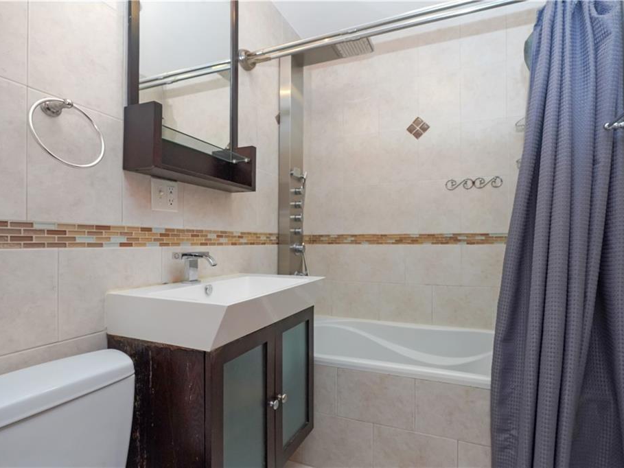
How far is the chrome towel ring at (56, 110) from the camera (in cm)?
82.8
